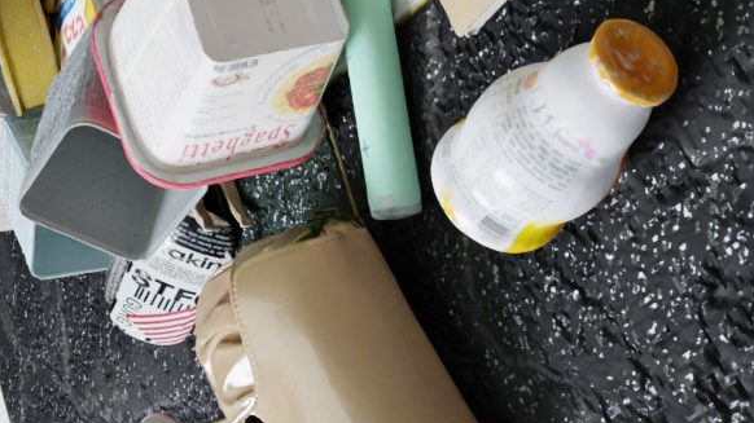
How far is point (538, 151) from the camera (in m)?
0.433
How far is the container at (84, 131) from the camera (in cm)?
72.2
